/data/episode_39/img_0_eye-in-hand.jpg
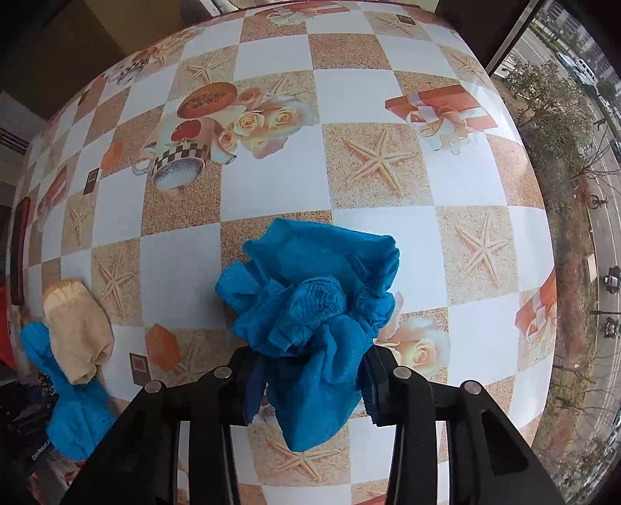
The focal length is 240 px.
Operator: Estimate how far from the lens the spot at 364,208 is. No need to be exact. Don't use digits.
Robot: Thirteen centimetres.
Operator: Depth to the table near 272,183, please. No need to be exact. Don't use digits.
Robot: Thirteen centimetres.
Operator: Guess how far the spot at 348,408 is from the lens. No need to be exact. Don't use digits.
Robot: Nine centimetres.
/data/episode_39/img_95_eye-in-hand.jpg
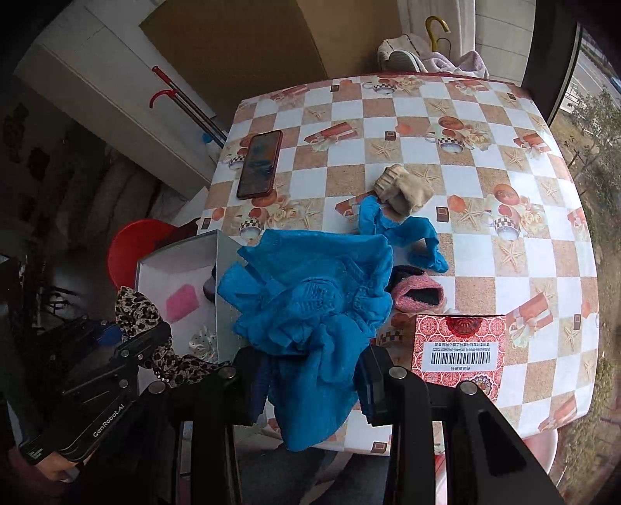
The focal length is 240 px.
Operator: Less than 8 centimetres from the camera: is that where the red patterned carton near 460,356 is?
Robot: No.
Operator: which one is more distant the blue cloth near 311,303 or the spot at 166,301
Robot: The spot at 166,301.
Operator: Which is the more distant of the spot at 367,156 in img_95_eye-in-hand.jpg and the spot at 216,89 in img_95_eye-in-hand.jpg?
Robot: The spot at 216,89 in img_95_eye-in-hand.jpg.
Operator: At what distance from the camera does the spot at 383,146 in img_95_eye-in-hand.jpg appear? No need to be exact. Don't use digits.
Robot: Thirty-seven centimetres.
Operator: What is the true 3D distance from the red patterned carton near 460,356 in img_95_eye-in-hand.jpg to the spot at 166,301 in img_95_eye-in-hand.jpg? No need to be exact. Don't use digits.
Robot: Forty-six centimetres.
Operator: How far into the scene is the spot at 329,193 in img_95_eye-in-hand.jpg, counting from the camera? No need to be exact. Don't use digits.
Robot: Thirty-seven centimetres.
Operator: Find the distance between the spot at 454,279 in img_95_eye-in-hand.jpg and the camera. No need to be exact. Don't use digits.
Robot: Twenty-eight centimetres.
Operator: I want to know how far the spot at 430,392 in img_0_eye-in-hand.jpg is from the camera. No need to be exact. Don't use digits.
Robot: Seven centimetres.
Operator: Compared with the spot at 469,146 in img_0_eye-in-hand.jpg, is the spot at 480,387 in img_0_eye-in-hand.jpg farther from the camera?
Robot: No.
